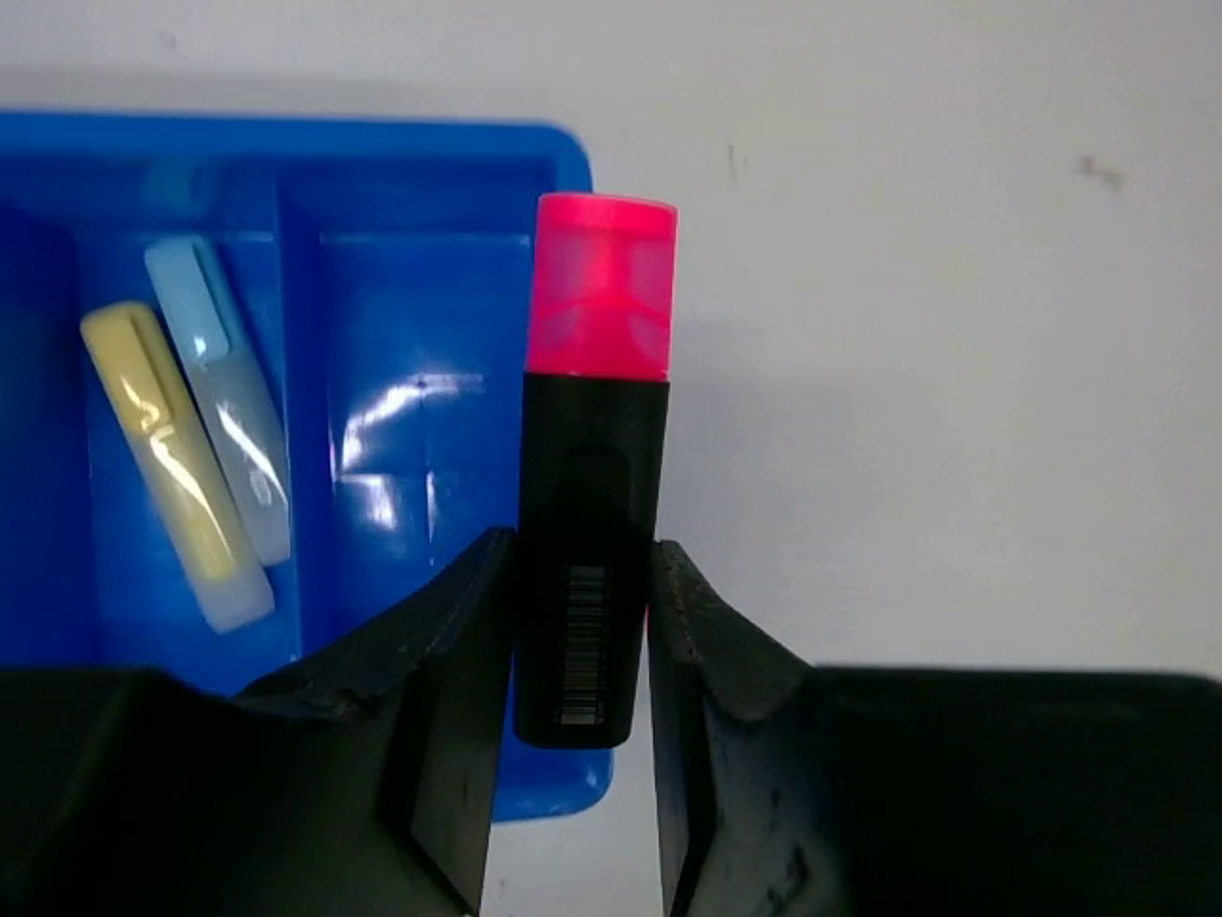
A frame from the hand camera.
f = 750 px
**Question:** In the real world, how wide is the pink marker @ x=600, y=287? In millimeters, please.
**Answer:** 24 mm

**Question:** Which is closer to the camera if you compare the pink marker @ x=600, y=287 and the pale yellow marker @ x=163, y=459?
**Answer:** The pink marker

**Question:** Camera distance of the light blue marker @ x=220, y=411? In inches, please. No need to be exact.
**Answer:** 10 in

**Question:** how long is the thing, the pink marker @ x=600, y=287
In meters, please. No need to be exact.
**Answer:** 0.10 m

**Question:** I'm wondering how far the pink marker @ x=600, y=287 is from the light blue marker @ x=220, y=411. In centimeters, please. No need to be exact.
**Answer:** 19 cm

